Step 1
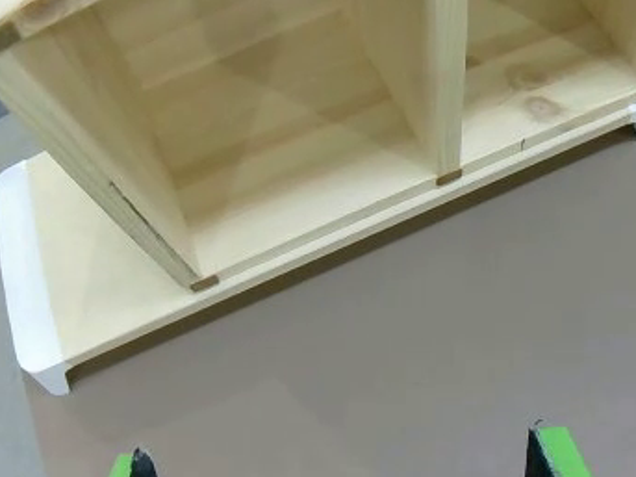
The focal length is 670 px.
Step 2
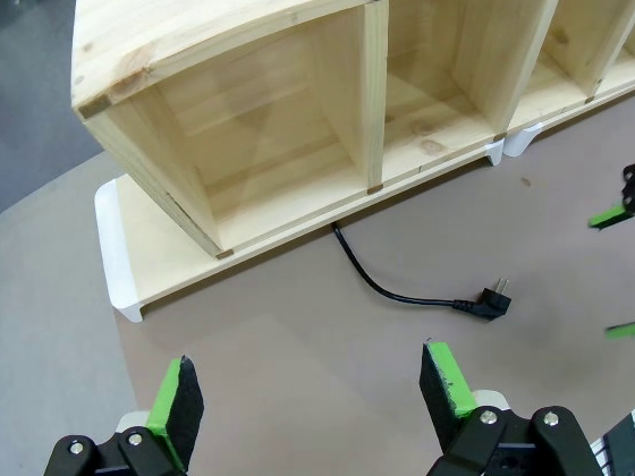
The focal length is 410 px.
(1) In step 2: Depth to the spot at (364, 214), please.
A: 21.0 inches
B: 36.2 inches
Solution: A
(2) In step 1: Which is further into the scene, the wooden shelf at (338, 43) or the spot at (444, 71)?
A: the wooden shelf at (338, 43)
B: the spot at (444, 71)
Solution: A
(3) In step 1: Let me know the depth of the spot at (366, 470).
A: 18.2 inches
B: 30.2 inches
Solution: A
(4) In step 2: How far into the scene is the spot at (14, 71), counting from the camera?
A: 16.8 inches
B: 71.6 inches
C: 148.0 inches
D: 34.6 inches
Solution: B
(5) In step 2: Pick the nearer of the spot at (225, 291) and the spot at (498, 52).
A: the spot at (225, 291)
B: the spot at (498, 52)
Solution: B
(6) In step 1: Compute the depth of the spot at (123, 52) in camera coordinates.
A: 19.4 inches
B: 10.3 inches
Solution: A
